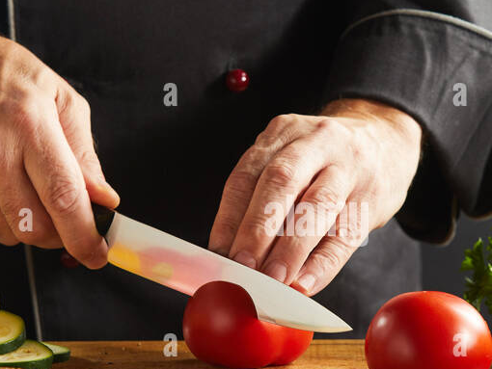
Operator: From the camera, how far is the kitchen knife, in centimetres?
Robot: Around 107.5 centimeters.
